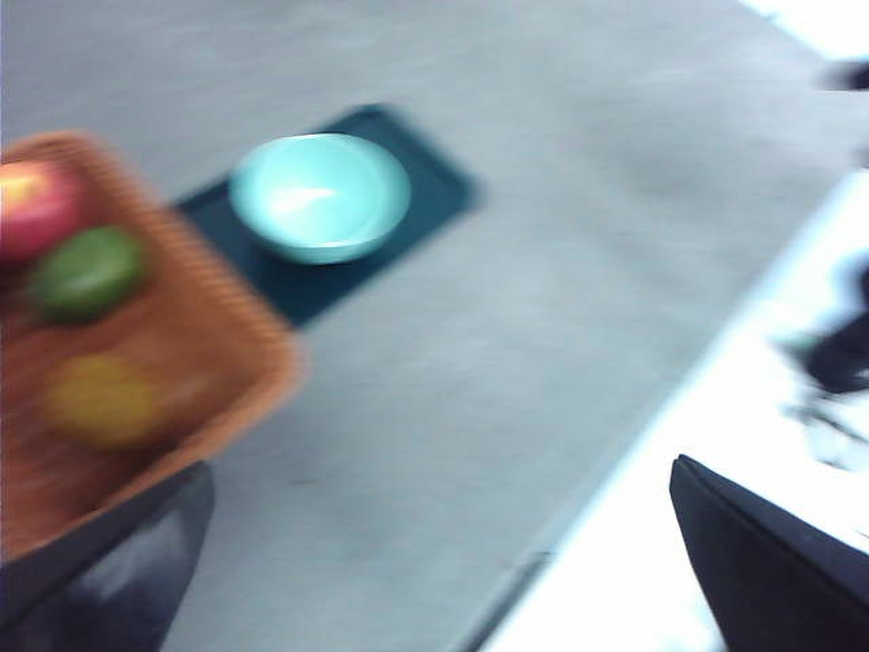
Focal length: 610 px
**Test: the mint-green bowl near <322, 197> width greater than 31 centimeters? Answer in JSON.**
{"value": false}

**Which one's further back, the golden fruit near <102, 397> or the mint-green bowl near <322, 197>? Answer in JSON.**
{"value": "mint-green bowl"}

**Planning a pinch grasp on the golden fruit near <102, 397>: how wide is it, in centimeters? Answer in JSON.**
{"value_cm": 6.6}

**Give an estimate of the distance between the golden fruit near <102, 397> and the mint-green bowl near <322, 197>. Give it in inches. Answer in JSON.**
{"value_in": 10.3}

